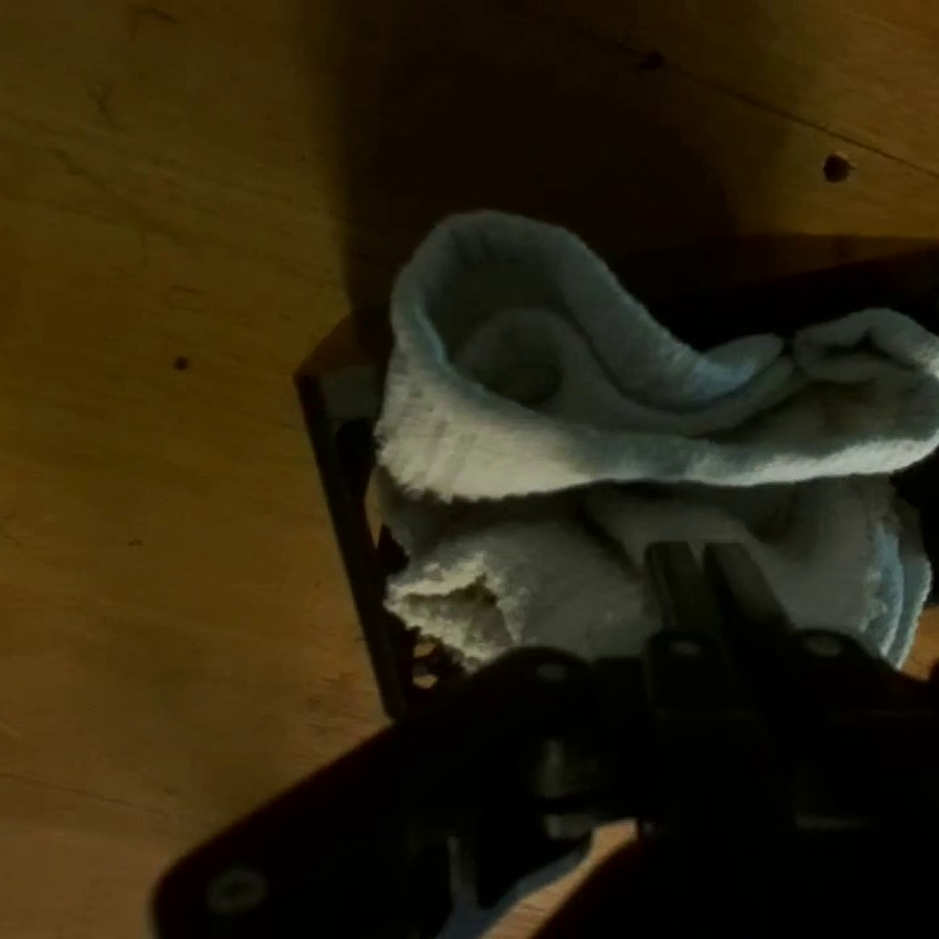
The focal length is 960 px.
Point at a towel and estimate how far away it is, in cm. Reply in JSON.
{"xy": [584, 441], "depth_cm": 16.1}
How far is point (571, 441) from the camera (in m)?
0.161
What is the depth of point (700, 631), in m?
0.133
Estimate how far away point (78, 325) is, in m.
0.309
